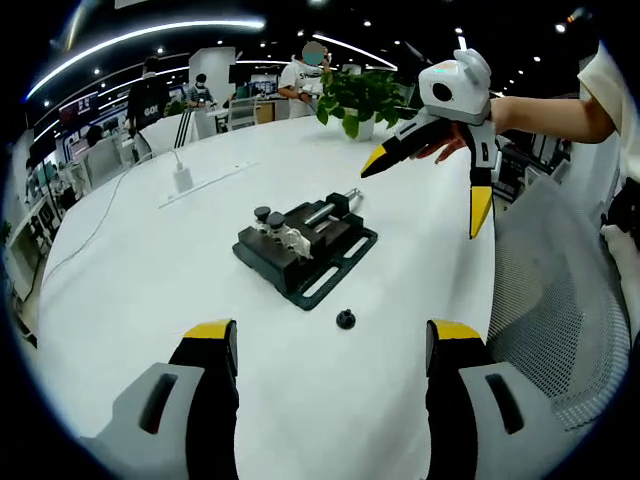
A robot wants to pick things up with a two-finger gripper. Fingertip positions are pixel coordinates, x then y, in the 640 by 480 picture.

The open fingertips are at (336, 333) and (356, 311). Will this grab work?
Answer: Yes

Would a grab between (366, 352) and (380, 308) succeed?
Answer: No

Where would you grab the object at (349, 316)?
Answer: [[338, 336], [352, 307]]

